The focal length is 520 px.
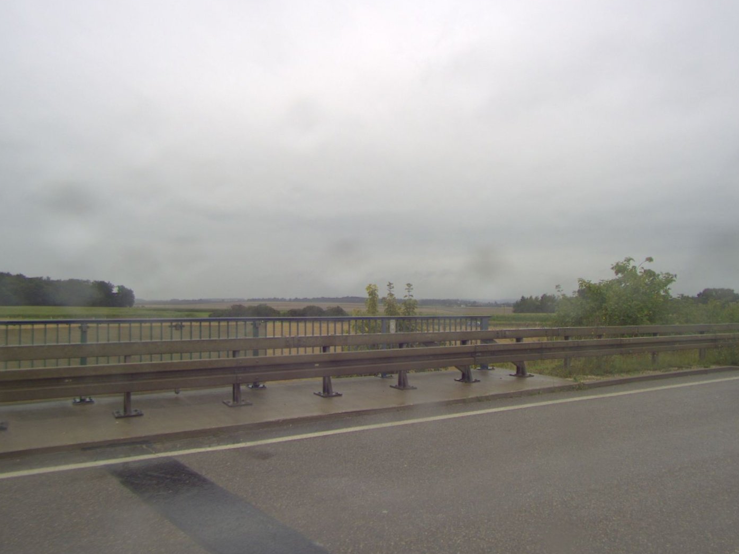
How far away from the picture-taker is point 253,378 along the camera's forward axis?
252 inches

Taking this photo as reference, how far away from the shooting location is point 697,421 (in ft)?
22.4

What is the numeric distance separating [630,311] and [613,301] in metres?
0.58

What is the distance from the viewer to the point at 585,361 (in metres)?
10.7

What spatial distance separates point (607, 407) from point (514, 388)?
1.32 m

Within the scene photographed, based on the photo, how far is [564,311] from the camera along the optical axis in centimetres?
1924

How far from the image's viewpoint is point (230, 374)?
6233mm

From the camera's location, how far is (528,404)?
24.0 feet

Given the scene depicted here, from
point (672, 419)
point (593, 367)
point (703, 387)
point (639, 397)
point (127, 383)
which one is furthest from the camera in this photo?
point (593, 367)

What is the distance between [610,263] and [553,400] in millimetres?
13389

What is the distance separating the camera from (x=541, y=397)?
311 inches

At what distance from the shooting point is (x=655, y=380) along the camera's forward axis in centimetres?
966

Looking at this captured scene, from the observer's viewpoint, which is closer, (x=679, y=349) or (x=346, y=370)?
(x=346, y=370)

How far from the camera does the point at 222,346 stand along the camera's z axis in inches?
252

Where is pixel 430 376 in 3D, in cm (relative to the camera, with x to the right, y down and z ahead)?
(100, 160, 873)

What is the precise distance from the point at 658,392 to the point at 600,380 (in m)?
0.87

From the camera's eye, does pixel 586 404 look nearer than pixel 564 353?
Yes

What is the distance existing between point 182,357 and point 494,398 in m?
4.43

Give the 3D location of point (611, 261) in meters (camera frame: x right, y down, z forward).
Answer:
(8.80, -0.52, 19.88)

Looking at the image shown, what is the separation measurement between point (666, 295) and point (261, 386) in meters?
15.5

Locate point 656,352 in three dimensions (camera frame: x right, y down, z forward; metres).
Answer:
(7.46, 1.92, 14.20)

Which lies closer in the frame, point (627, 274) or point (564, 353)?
point (564, 353)

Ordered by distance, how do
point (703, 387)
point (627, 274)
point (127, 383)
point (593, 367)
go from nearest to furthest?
point (127, 383) < point (703, 387) < point (593, 367) < point (627, 274)
